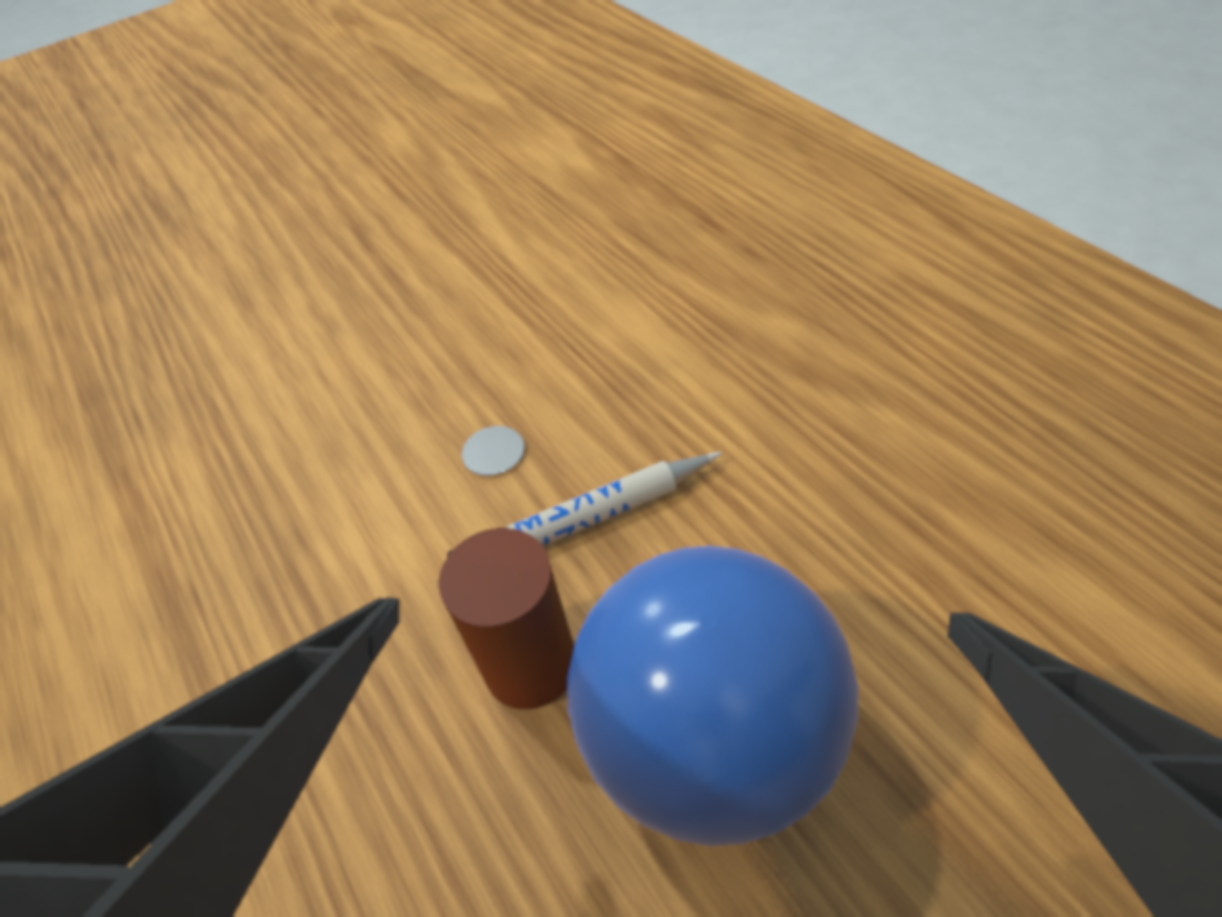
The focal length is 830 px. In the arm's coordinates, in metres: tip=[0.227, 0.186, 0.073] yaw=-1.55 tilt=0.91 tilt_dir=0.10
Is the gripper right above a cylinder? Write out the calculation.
Cylinder: pixel (510, 616)
Going straight down, the gripper lands at: (673, 627)
Gap right in the image ≈ -0.039 m
Gap up in the image ≈ 0.013 m
Image right, in the arm's axes = (cos(yaw), sin(yaw)) = (cos(-1.55), sin(-1.55)) = (0.021, -1.000)
Image up, in the arm's axes = (-sin(yaw), cos(yaw)) = (1.000, 0.021)
Move = gap right · image right + gap up · image up = -0.039 · (0.021, -1.000) + 0.013 · (1.000, 0.021) = (0.012, 0.039) m
Goal = tip + move = (0.227, 0.186) + (0.012, 0.039) = (0.239, 0.225) m
Distance to move = √(0.012² + 0.039²) = 0.041 m
Lined up (within 0.02 m)? 0.041 ≥ 0.02, so no
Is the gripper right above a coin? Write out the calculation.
Coin: pixel (493, 451)
Going straight down, the gripper lands at: (673, 627)
Gap right in the image ≈ -0.064 m
Gap up in the image ≈ 0.102 m
Image right, in the arm's axes = (cos(yaw), sin(yaw)) = (cos(-1.55), sin(-1.55)) = (0.021, -1.000)
Image up, in the arm's axes = (-sin(yaw), cos(yaw)) = (1.000, 0.021)
Move = gap right · image right + gap up · image up = -0.064 · (0.021, -1.000) + 0.102 · (1.000, 0.021) = (0.101, 0.066) m
Goal = tip + move = (0.227, 0.186) + (0.101, 0.066) = (0.328, 0.252) m
Distance to move = √(0.101² + 0.066²) = 0.121 m
Lined up (within 0.02 m)? 0.121 ≥ 0.02, so no
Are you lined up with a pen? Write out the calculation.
Pen: pixel (610, 499)
Going straight down, the gripper lands at: (673, 627)
Gap right in the image ≈ -0.021 m
Gap up in the image ≈ 0.074 m
Image right, in the arm's axes = (cos(yaw), sin(yaw)) = (cos(-1.55), sin(-1.55)) = (0.021, -1.000)
Image up, in the arm's axes = (-sin(yaw), cos(yaw)) = (1.000, 0.021)
Move = gap right · image right + gap up · image up = -0.021 · (0.021, -1.000) + 0.074 · (1.000, 0.021) = (0.074, 0.023) m
Goal = tip + move = (0.227, 0.186) + (0.074, 0.023) = (0.301, 0.209) m
Distance to move = √(0.074² + 0.023²) = 0.077 m
Lined up (within 0.02 m)? 0.077 ≥ 0.02, so no
